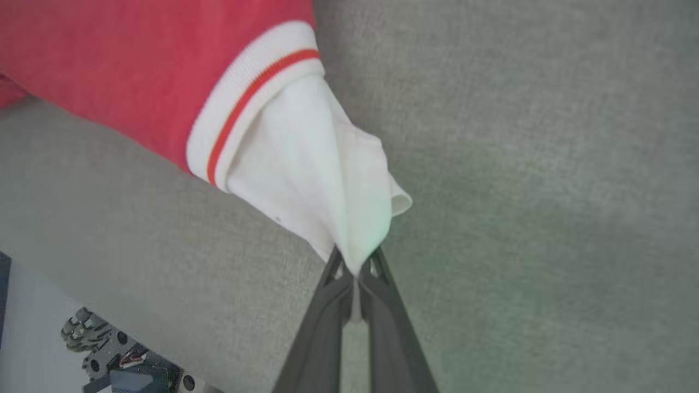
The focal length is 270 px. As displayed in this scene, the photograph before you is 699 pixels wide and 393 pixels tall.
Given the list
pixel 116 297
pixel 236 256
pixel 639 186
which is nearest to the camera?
pixel 639 186

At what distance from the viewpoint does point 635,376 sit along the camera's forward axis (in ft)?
0.403

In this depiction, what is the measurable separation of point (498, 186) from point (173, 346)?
0.828ft

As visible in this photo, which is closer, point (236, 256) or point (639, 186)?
point (639, 186)

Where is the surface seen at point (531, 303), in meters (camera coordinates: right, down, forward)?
(0.090, 0.043, 0.133)

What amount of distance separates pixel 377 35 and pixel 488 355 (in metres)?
0.182

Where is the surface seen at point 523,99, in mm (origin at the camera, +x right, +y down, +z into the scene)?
(84, -57, 129)

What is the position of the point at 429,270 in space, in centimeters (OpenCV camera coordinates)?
(4.3, 2.9, 14.5)

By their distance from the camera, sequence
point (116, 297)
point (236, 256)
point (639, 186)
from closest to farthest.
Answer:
point (639, 186), point (236, 256), point (116, 297)

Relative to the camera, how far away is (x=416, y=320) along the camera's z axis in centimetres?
14.9

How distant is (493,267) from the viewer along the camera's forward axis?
0.136m

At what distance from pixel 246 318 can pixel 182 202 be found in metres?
0.091

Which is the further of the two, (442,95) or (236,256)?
(236,256)

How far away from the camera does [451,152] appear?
13.8 centimetres

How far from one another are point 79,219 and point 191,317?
140 mm

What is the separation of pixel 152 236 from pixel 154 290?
4.3 cm

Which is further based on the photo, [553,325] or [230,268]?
[230,268]

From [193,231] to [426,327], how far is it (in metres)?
0.162

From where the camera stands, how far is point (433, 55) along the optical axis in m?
0.139

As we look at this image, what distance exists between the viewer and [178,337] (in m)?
0.203

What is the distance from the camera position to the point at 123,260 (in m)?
0.211

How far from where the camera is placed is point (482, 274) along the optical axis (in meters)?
0.138

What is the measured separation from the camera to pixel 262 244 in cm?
16.9
